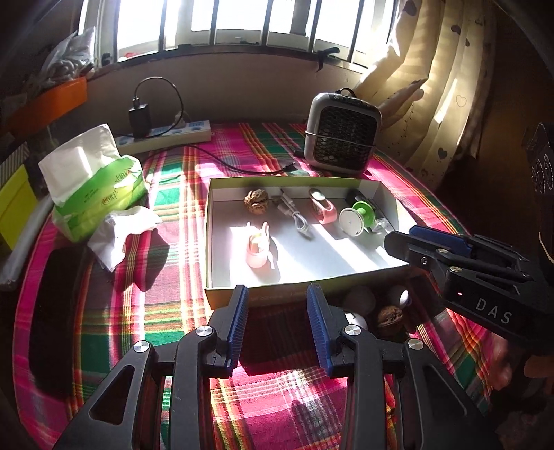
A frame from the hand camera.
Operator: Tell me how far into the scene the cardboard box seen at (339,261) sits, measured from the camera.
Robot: 21.4 centimeters
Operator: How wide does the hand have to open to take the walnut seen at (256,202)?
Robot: 2.7 centimeters
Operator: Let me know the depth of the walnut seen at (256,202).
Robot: 22.9 centimeters
